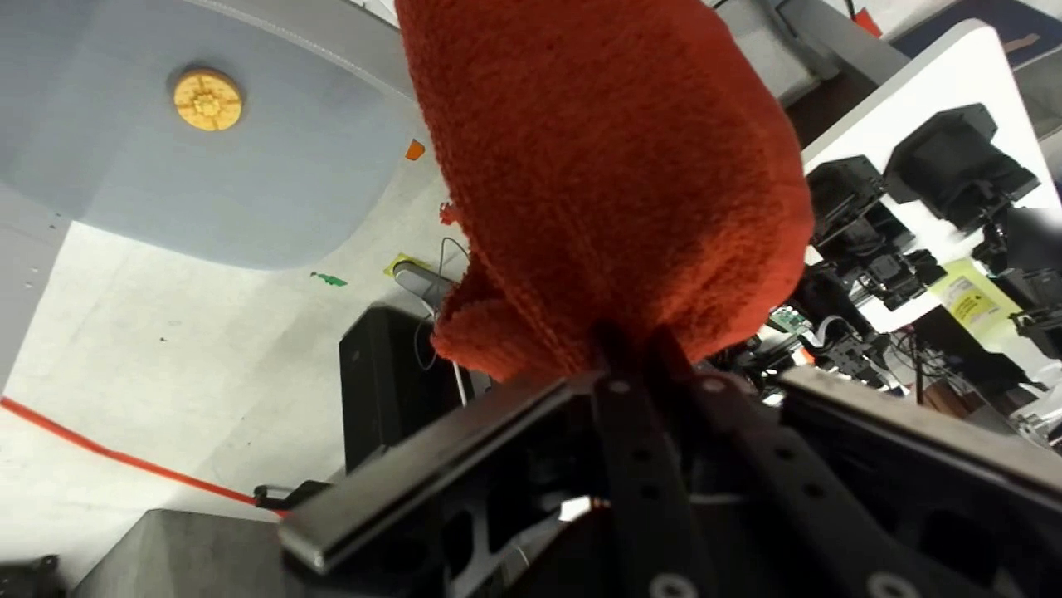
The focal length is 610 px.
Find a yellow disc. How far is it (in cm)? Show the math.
Position in the image: (208, 100)
Opposite edges: (207, 68), (207, 130)
Apparent span = 130 - 68 = 62 px
Real span ≈ 7.4 cm
Distance = focal length * real span / apparent span = 610 * 7.4 / 62 = 72.8 cm
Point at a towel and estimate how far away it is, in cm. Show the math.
Position in the image: (598, 140)
Opposite edges: (450, 193), (800, 156)
Apparent span = sqrt((800 - 450)^2 + (193 - 156)^2) = 352 px
Real span ≈ 9.9 cm
Distance = focal length * real span / apparent span = 610 * 9.9 / 352 = 17.2 cm
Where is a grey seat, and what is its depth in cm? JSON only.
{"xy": [274, 166], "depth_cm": 81.2}
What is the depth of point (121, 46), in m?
0.672
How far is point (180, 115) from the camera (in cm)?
73.7
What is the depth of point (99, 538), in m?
2.147
